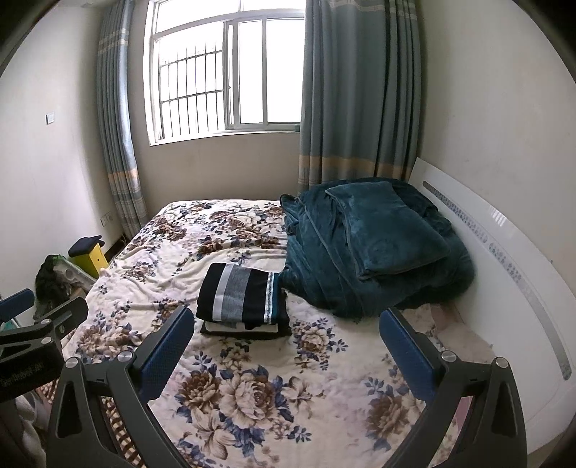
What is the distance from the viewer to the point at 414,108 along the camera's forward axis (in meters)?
1.199

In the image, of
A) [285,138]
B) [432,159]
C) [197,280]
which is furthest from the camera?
[285,138]

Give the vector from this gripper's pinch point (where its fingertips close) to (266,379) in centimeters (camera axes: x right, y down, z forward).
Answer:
(-6.1, 37.7, 46.1)

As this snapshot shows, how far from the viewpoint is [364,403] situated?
504 millimetres

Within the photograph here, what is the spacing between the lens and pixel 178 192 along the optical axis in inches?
72.98

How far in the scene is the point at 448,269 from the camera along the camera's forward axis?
743 mm

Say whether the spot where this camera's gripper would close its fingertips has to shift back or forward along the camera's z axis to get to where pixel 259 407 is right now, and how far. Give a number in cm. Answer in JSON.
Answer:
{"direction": "forward", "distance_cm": 38.0}

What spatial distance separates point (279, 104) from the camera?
1.509m

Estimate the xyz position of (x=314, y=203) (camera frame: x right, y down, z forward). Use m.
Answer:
(0.152, -0.218, 1.172)

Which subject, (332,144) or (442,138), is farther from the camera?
(332,144)

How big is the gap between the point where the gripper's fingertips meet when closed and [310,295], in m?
0.710

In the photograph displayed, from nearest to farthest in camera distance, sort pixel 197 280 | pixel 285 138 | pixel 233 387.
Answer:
pixel 233 387 → pixel 197 280 → pixel 285 138

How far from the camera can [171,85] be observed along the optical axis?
4.892 ft

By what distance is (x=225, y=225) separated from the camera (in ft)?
4.209

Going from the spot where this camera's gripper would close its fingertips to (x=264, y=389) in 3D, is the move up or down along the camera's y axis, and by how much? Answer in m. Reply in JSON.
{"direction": "down", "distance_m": 0.398}

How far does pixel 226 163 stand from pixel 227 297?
132.2 centimetres

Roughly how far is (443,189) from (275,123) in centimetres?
130.3

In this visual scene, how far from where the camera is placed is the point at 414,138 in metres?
1.321

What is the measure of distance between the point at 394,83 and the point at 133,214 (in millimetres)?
2515

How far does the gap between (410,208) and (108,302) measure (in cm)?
150.0

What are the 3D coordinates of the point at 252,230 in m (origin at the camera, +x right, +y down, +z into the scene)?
(-0.187, -0.072, 1.223)

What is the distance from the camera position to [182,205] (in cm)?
157.4

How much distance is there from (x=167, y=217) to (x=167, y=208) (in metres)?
0.178

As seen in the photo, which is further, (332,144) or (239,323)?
(332,144)

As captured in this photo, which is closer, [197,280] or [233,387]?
[233,387]

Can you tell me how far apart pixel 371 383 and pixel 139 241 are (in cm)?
144.4

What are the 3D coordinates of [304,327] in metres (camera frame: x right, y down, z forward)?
(0.065, 0.291, 0.738)
